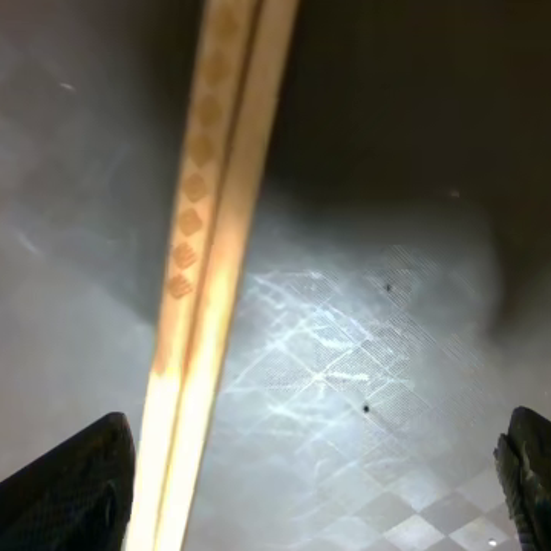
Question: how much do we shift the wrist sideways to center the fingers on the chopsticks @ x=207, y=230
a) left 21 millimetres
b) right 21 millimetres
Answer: a)

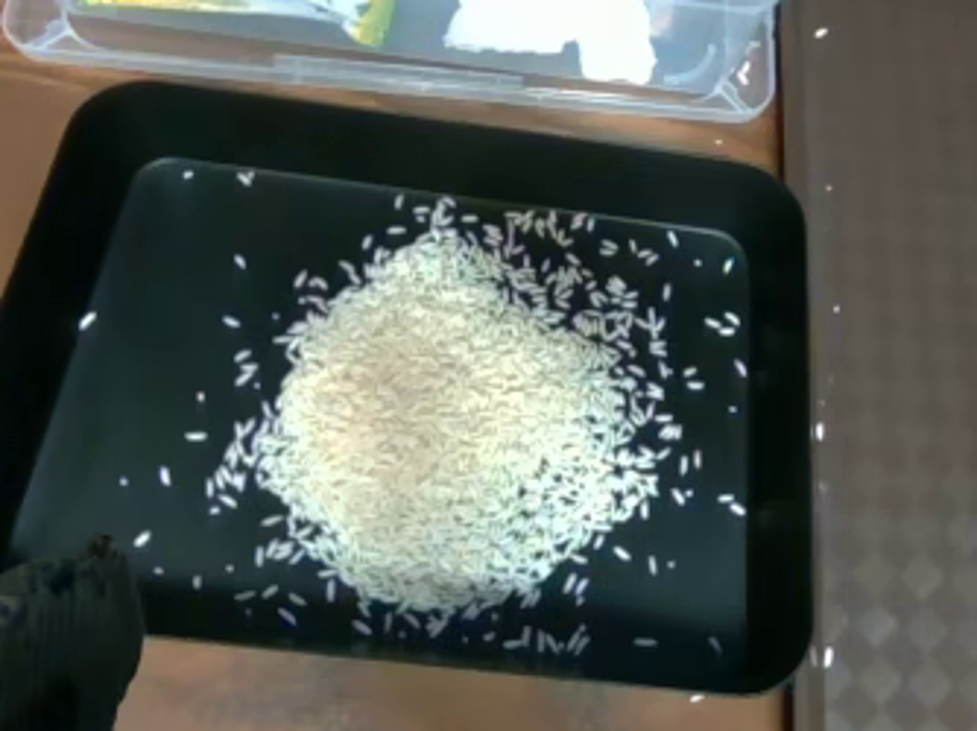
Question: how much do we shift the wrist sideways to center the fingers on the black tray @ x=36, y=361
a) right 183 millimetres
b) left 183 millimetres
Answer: b)

